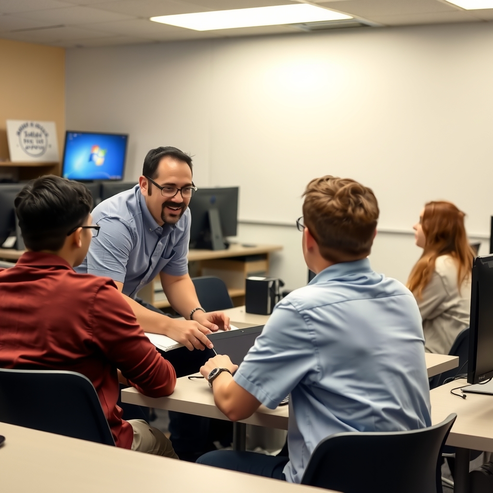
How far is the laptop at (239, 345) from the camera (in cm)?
227.0
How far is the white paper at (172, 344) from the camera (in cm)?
227.9
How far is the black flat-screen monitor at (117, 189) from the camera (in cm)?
544.9
